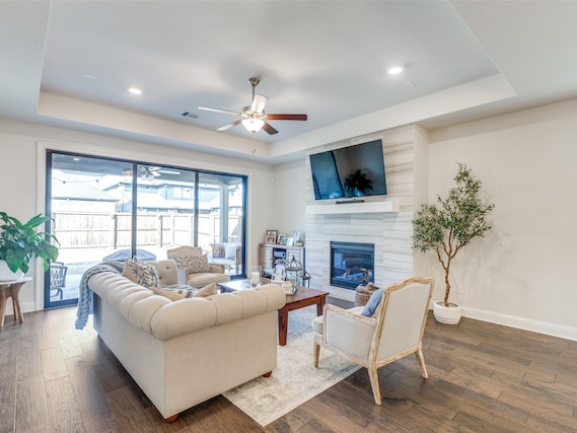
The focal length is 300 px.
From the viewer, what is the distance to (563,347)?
325 centimetres

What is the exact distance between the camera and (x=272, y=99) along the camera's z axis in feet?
14.0

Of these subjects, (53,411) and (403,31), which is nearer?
(53,411)

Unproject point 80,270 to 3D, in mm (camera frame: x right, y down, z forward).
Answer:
(-3512, 912, 5184)

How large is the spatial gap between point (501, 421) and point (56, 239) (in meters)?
5.46

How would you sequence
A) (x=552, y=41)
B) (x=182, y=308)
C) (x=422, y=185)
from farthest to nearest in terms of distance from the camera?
(x=422, y=185) > (x=552, y=41) > (x=182, y=308)

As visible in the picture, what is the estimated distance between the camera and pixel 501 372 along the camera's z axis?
2694mm

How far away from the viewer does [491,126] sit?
4113mm

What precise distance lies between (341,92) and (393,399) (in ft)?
11.6

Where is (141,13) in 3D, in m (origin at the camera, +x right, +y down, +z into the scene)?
(-1.22, -1.69, 2.54)

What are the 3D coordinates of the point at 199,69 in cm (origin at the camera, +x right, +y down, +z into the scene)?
(-101, -168, 345)

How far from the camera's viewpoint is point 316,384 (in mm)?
2510

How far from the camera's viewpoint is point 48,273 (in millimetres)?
4777

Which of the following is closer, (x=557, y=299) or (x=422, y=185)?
(x=557, y=299)

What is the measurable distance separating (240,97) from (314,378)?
11.9 ft

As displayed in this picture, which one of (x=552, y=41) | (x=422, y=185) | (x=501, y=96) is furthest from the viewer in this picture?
(x=422, y=185)

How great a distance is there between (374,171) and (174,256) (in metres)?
3.57

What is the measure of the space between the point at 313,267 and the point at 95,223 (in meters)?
3.98

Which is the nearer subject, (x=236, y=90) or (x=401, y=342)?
(x=401, y=342)

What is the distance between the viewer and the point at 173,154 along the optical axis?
5.93 m

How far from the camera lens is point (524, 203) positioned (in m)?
3.82

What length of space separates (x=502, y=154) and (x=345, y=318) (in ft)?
11.0

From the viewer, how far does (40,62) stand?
9.33ft
